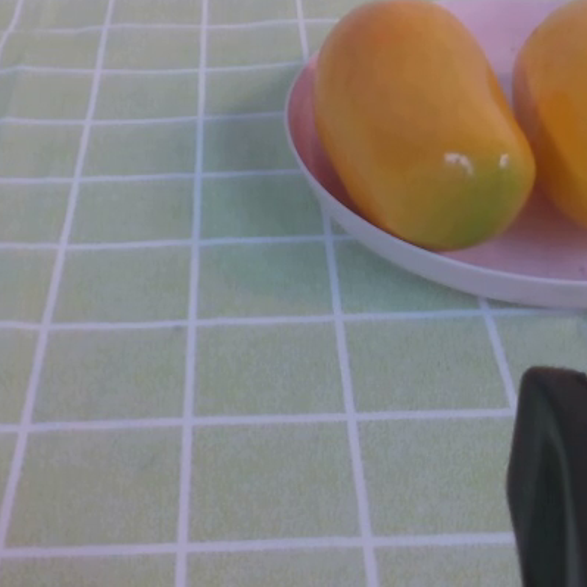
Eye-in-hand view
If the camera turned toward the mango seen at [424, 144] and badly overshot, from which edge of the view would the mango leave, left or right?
Left
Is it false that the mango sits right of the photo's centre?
No
